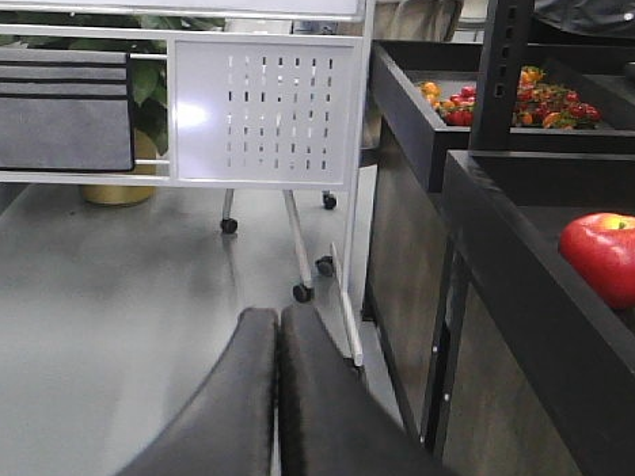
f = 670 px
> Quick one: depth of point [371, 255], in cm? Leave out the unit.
175.0
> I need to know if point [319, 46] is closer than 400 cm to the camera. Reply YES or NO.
YES
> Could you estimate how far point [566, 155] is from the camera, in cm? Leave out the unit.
92.0
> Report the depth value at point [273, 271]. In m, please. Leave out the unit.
2.072
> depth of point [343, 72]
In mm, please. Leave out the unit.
1542
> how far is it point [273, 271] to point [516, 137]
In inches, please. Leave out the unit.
47.0
